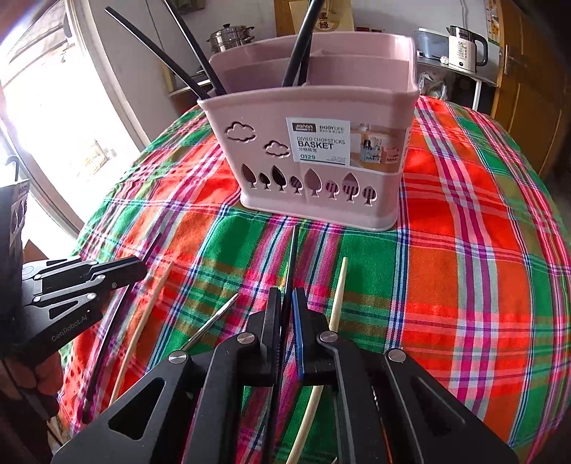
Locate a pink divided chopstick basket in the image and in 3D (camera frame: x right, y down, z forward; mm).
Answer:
(321,167), at (25, -49, 142)

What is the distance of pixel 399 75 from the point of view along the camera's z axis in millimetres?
96

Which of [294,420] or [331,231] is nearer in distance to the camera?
[294,420]

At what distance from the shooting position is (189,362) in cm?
6.5

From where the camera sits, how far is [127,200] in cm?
27.4

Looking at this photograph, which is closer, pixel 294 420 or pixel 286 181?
pixel 294 420

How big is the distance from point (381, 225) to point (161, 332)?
0.643 ft

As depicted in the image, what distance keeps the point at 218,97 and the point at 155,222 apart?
0.540 ft

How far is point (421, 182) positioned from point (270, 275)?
6.65 inches

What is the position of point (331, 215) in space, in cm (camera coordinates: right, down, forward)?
(3.9, -1.9, 17.4)

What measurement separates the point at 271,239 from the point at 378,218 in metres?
0.087

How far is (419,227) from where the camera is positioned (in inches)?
6.05

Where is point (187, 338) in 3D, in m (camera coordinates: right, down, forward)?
(-0.071, 0.074, 0.140)

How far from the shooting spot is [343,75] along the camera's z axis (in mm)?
115

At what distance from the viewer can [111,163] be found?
2.526 metres

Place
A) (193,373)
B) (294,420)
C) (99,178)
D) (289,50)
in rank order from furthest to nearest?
(99,178)
(289,50)
(294,420)
(193,373)

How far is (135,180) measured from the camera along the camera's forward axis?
0.302m

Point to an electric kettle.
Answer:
(464, 48)

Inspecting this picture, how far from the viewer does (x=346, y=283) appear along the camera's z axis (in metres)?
0.144
